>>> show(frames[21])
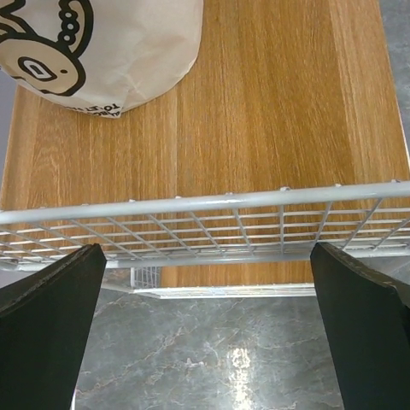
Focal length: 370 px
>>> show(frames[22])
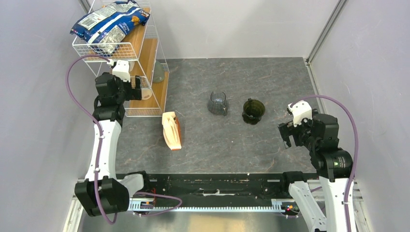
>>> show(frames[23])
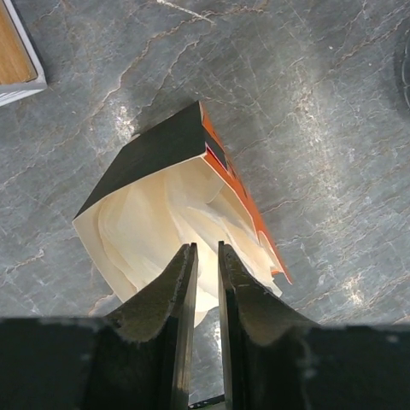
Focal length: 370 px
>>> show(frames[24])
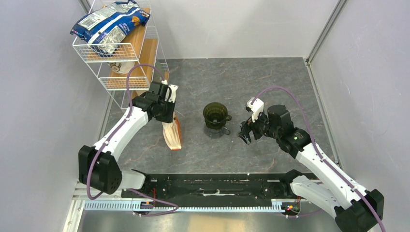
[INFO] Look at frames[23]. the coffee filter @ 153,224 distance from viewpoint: 15.6 cm
